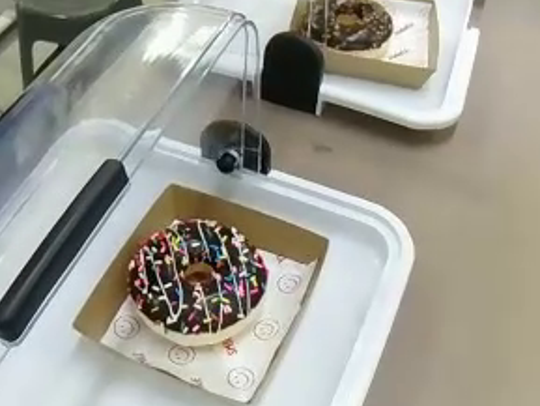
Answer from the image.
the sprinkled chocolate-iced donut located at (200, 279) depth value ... 17.4 in
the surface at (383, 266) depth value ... 19.2 in
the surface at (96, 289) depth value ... 17.2 in
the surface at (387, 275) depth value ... 18.7 in
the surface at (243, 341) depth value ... 17.6 in
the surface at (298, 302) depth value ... 18.5 in
